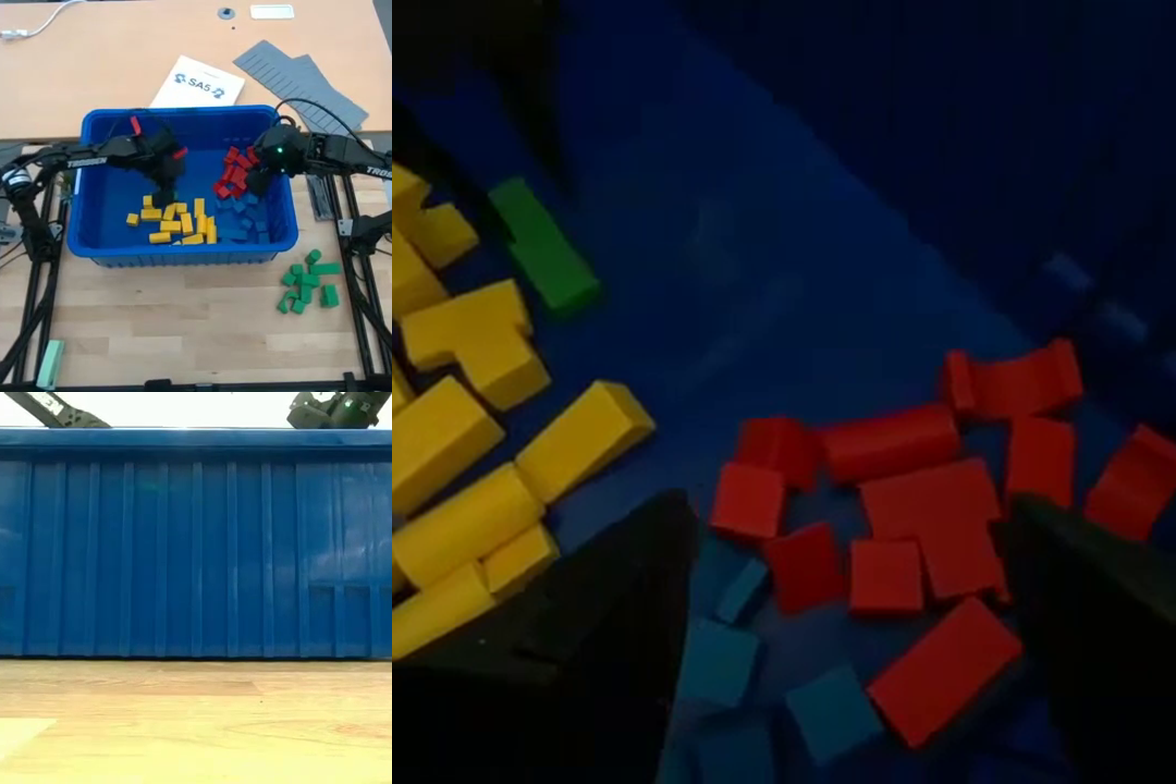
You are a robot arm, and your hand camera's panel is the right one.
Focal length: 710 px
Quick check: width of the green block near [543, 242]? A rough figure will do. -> About 28 mm.
